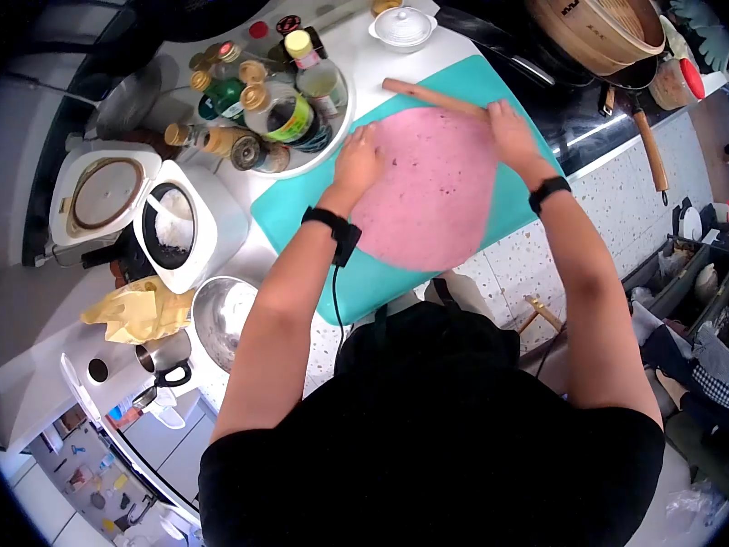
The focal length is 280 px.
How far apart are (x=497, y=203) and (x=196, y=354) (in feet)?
2.982

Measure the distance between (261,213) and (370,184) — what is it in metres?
0.279

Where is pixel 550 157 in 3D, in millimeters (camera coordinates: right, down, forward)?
(372, -237, 439)

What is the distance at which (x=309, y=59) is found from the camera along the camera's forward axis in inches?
11.27

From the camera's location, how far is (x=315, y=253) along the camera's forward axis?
34.3 centimetres

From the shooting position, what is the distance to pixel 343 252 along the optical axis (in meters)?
0.423

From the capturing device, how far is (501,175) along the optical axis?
18.58 inches

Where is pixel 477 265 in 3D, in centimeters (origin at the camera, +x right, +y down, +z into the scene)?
(56.7, -4.1, 133.6)

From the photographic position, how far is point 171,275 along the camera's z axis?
18.82 inches

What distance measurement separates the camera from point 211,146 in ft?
1.259

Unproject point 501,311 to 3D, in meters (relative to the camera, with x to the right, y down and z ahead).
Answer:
(0.732, 0.204, 1.370)

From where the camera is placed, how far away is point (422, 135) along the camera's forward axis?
48.2cm

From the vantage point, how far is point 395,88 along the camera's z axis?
0.448 meters

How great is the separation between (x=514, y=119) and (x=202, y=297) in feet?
2.379

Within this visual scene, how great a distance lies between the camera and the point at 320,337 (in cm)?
154.2
